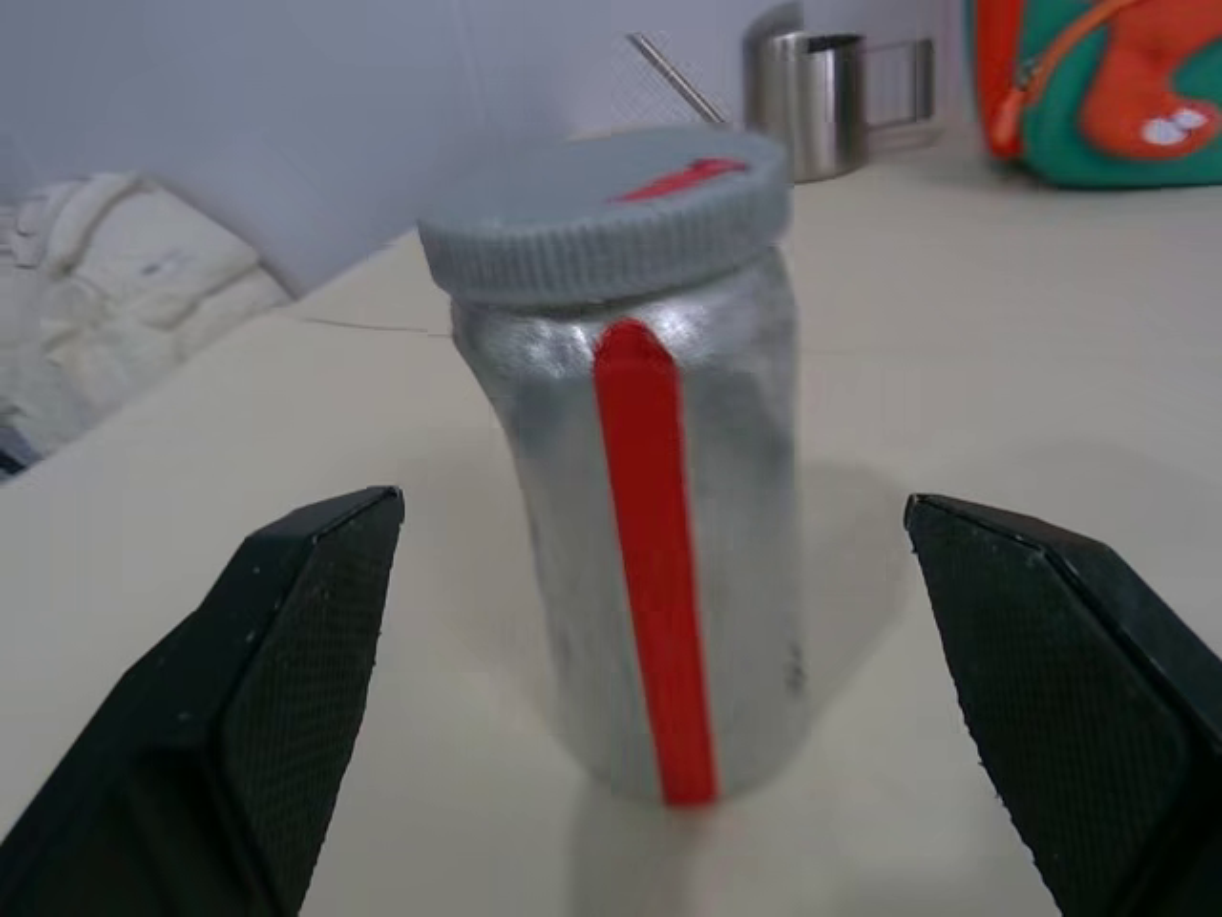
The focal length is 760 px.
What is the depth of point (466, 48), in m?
0.803
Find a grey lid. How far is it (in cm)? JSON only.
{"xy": [608, 209], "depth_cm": 9.8}
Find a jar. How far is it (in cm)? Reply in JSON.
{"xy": [640, 554], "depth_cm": 11.8}
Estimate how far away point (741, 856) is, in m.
0.140
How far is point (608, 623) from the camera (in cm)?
13.0
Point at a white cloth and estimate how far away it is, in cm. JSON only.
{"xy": [115, 316], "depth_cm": 88.8}
